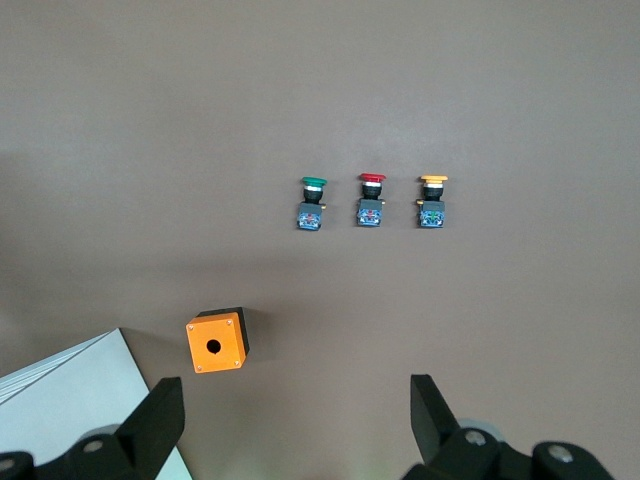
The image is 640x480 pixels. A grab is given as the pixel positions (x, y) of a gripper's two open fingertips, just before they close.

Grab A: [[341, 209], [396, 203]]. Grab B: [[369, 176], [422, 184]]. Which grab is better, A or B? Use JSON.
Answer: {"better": "A", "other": "finger_hits_object"}

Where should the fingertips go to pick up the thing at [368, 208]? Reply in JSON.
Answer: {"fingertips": [[352, 197], [388, 201]]}

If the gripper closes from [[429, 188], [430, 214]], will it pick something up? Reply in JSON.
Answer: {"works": false, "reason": "too_narrow"}

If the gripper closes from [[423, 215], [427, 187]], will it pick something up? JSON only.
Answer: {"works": false, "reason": "too_narrow"}

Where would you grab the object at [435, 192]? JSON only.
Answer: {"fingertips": [[411, 200], [448, 202]]}

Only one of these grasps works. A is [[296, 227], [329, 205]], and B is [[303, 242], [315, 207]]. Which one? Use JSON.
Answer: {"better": "A", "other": "finger_hits_object"}

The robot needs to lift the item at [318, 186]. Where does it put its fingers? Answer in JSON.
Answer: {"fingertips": [[295, 199], [330, 206]]}

